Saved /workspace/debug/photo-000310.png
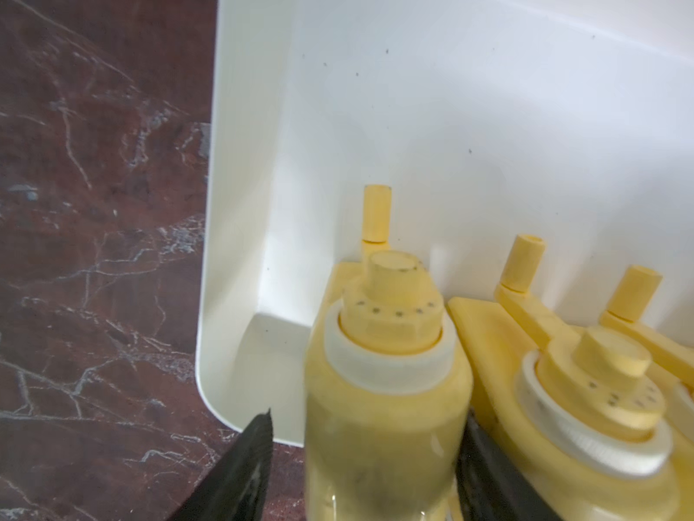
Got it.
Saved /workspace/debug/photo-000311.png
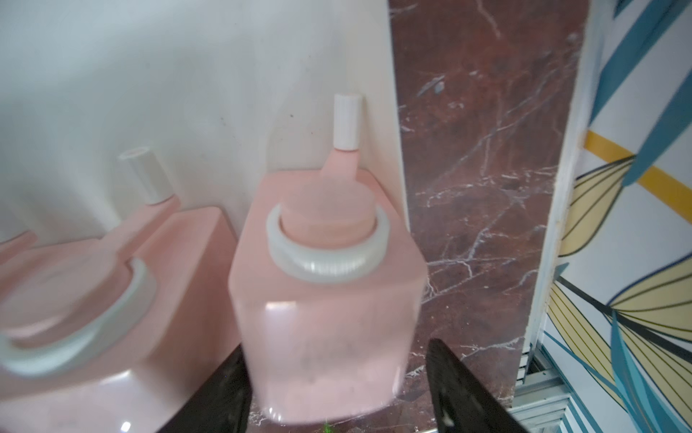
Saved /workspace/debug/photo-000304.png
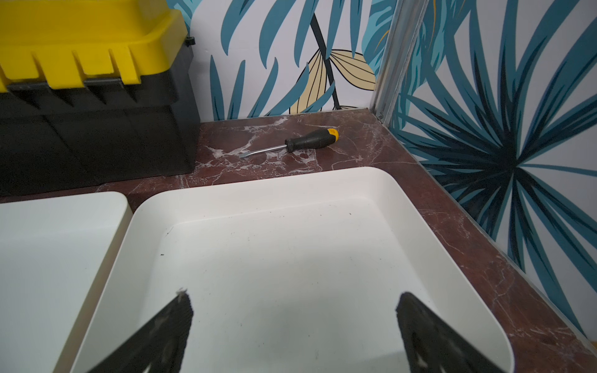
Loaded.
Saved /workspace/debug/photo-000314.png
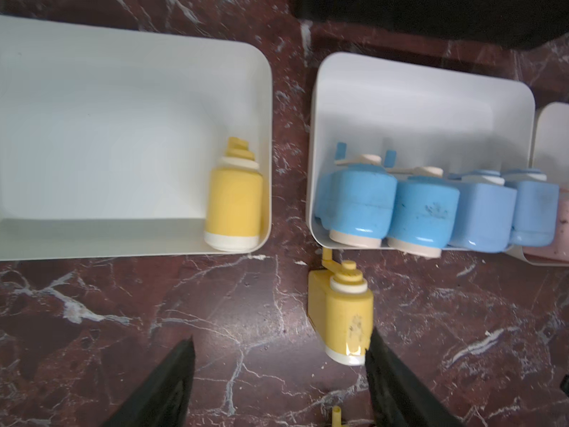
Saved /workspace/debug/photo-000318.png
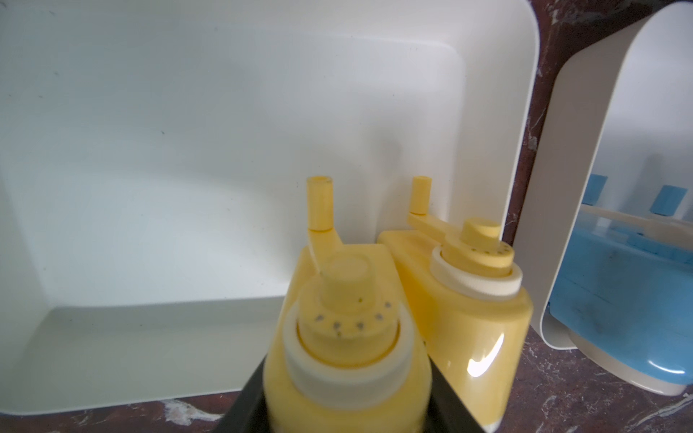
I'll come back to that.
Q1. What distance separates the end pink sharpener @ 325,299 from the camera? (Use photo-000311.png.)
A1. 0.058 m

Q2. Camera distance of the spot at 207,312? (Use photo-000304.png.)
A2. 0.177 m

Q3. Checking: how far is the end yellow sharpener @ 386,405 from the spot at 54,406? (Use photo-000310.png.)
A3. 0.233 m

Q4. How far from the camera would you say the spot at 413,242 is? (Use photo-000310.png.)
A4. 0.136 m

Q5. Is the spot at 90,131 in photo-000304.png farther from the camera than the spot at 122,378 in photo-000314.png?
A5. no

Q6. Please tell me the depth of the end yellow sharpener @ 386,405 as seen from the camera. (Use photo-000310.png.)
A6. 0.064 m

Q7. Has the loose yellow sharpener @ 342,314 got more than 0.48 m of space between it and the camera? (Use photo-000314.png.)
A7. no

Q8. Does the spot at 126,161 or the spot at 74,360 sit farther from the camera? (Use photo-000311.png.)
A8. the spot at 126,161

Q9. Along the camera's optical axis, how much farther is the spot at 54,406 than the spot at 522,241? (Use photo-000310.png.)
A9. 0.065 m

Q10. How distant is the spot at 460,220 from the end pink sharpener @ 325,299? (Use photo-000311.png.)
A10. 0.127 m

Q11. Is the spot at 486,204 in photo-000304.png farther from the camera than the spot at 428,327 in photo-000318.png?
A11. yes

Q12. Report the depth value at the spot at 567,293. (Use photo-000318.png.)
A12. 0.152 m

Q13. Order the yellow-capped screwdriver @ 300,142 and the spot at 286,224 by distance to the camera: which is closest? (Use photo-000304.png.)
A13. the spot at 286,224

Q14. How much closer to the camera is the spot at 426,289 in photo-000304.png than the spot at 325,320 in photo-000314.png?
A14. 0.040 m

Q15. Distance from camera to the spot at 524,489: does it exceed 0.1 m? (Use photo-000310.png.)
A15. no

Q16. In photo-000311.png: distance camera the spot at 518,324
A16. 0.221 m

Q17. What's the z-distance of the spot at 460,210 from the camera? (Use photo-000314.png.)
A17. 0.247 m

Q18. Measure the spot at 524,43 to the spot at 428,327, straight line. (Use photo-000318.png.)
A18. 0.125 m

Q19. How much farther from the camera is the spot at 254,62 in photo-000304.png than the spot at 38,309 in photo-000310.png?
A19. 0.220 m

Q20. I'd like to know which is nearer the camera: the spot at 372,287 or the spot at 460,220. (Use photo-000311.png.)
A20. the spot at 372,287

